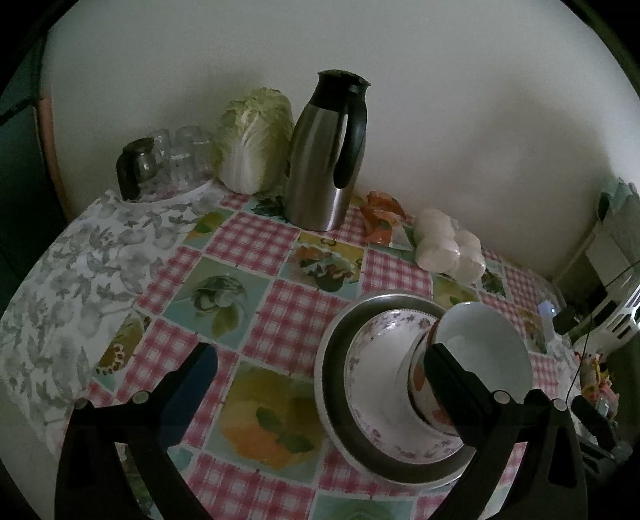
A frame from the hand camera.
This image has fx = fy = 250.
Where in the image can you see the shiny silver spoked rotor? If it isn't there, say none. none
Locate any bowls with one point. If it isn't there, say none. x=480, y=348
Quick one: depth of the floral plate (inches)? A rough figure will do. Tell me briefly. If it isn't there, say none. The camera is 10 inches from the floral plate.
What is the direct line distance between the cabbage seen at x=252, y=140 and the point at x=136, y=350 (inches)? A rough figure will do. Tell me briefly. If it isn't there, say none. Straight line: 14 inches.
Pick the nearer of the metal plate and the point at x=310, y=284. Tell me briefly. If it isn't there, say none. It looks like the metal plate is nearer.
